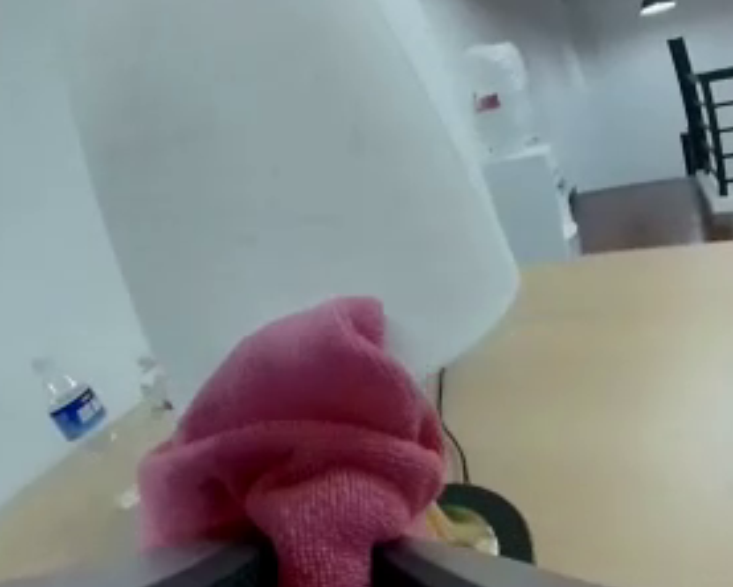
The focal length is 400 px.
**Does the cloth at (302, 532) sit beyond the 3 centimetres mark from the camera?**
yes

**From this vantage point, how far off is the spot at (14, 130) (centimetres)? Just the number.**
60.9

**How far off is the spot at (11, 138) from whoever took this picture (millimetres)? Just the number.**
605

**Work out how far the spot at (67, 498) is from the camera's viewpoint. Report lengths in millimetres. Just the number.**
483

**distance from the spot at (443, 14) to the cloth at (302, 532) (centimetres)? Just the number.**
302.8

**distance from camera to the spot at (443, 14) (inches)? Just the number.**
93.4

